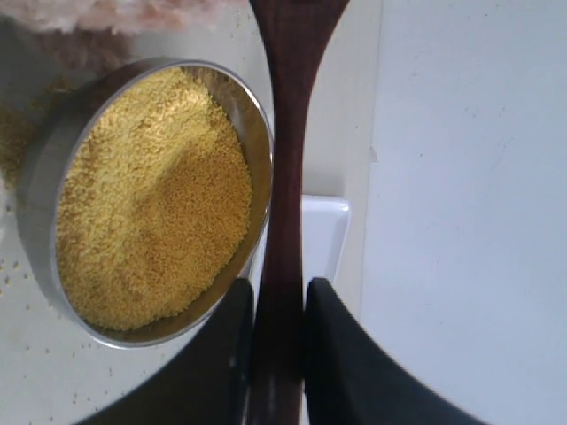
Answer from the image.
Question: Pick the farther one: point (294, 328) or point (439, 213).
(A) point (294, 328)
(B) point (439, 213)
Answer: (B) point (439, 213)

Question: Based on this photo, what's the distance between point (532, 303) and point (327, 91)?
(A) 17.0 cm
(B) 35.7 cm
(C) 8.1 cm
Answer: (B) 35.7 cm

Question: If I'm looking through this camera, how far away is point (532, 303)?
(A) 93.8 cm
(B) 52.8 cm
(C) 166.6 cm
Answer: (B) 52.8 cm

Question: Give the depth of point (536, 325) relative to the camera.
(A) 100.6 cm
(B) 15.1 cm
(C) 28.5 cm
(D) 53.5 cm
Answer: (D) 53.5 cm

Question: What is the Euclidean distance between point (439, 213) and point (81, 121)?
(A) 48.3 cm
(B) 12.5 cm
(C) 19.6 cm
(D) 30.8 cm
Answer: (A) 48.3 cm

